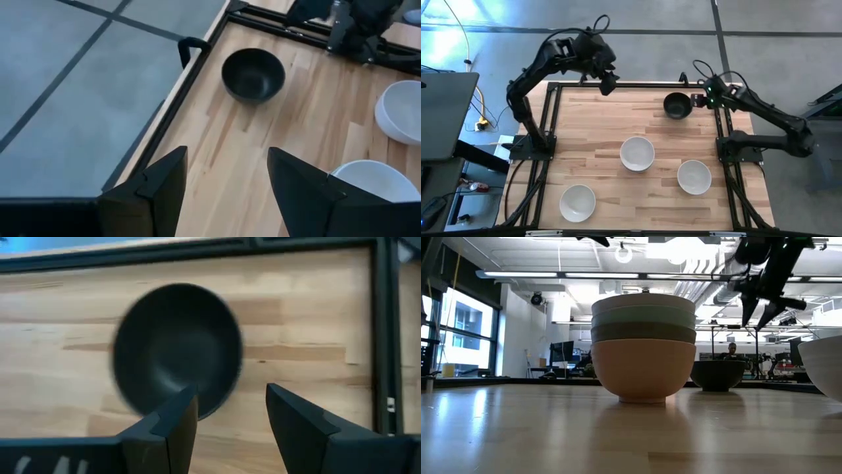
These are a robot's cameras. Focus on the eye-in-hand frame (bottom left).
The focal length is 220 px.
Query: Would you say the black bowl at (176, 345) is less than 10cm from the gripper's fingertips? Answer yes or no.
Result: no
